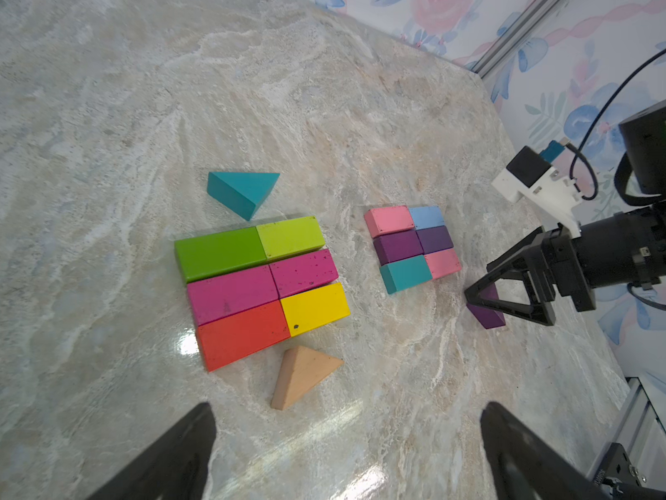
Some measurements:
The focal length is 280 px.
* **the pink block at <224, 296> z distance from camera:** 21 cm
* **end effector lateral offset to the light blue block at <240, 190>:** Left by 9 cm
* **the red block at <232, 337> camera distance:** 20 cm
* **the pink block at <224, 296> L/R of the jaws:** Left
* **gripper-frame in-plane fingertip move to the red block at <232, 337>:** Left by 8 cm and down by 5 cm
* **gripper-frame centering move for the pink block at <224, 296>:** Left by 9 cm and down by 3 cm
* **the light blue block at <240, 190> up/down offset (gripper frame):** Up by 3 cm
